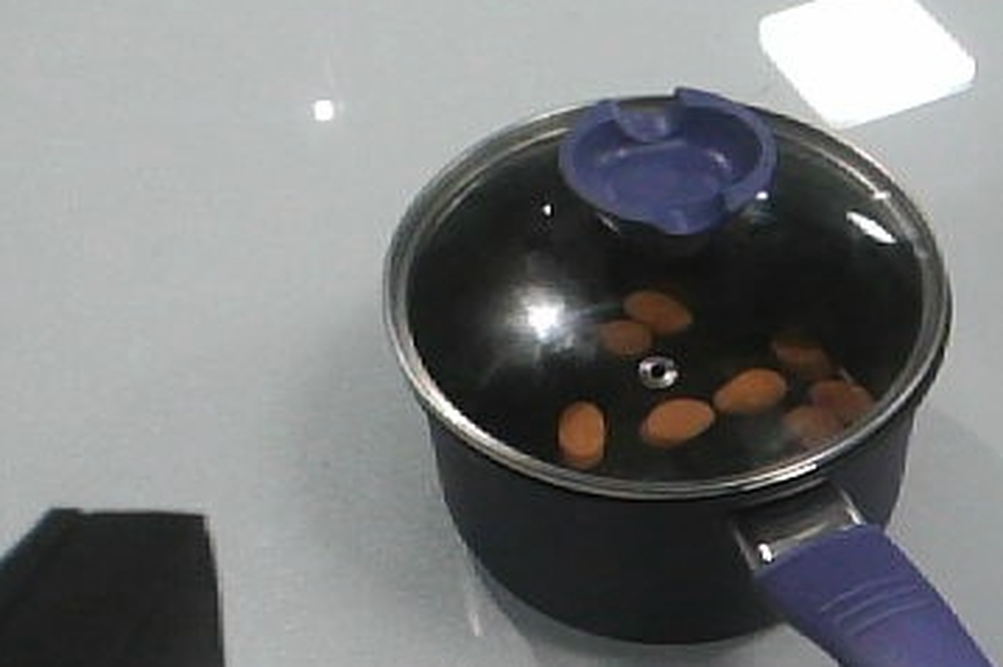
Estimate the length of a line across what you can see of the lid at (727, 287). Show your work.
True span ≈ 16.7 cm
Endpoints: (395, 338), (936, 255)
Span in the image = √((936 - 395)² + (338 - 255)²) = 547 px
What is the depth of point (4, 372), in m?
0.517
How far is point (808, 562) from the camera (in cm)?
36.1
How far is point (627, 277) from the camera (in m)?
0.470
